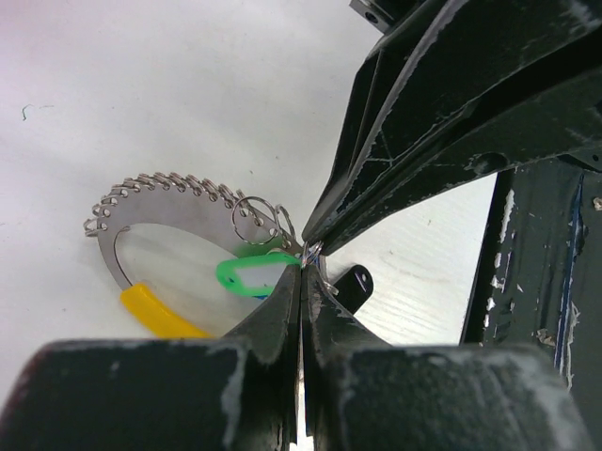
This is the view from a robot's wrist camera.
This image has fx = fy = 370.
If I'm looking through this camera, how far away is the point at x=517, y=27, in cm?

6.8 cm

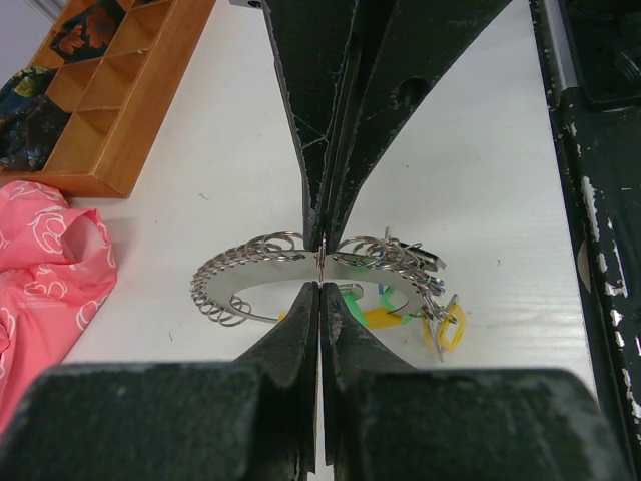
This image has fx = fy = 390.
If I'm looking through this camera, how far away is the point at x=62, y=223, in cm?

34.1 cm

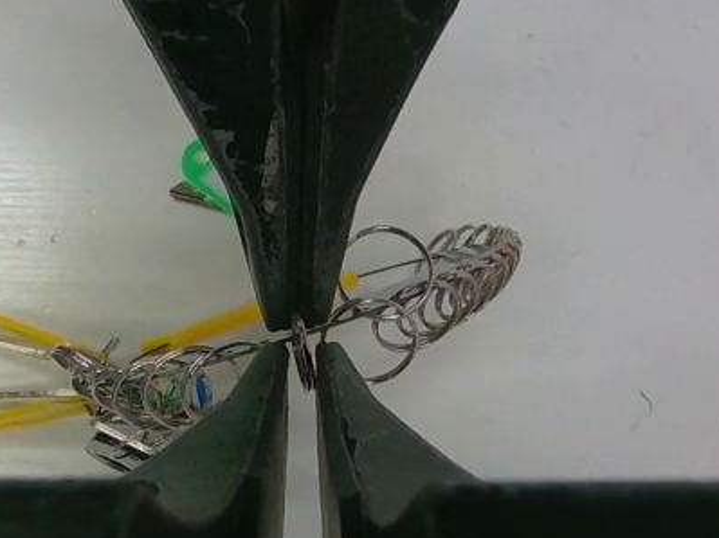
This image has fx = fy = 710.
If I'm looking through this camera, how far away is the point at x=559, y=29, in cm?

32.6 cm

